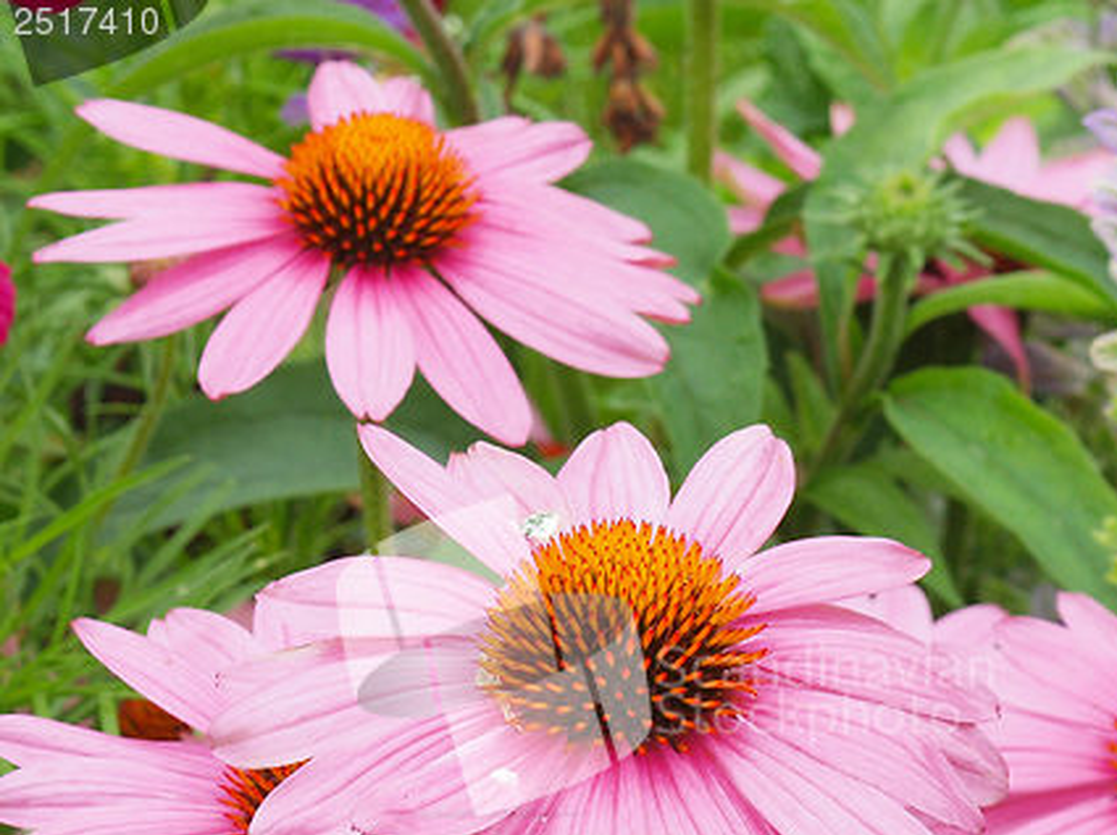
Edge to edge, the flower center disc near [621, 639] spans 3.4 centimeters.
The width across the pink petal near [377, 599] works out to 1.0 centimeters.
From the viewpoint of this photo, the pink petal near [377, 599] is 34.4 centimeters away.
